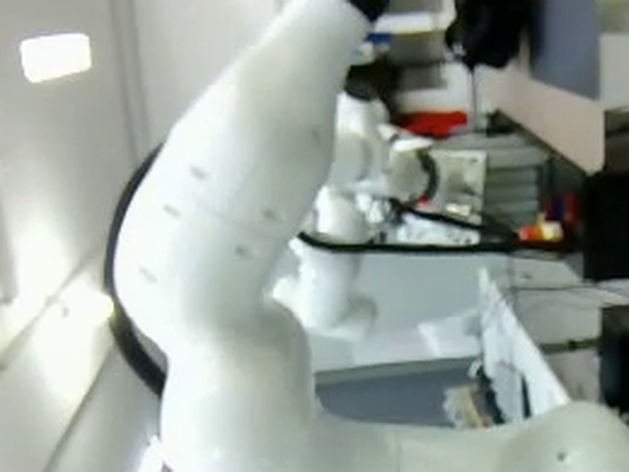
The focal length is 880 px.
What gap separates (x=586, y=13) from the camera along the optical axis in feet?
5.542

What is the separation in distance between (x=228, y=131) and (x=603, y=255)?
1336mm

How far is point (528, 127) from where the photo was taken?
216.3cm

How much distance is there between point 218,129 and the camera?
1.739ft

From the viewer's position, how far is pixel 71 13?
4662 millimetres

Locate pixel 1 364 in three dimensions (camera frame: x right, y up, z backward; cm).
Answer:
(-117.1, -43.6, -314.9)

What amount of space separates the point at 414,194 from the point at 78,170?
300.4 centimetres

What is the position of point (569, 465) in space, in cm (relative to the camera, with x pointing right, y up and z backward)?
(19.8, -17.8, -65.9)

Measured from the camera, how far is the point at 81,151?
15.087 feet

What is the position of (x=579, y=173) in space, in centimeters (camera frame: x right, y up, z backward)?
(55.3, 14.2, -182.7)

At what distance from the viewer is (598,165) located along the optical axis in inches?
66.56

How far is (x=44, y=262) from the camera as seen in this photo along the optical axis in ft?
12.522

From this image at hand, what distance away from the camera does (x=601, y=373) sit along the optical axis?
2.633m

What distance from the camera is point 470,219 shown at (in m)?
2.077
